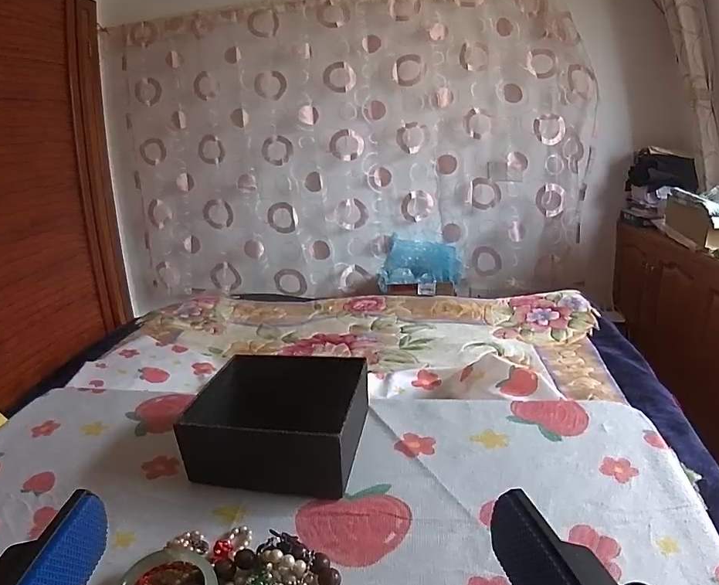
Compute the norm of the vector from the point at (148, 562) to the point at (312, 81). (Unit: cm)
215.0 cm
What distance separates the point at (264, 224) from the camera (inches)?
88.8 in
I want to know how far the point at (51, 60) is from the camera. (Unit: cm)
106.2 cm
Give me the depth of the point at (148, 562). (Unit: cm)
23.8 cm
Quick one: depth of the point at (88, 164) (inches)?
50.7 in
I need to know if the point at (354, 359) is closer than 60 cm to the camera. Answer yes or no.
yes
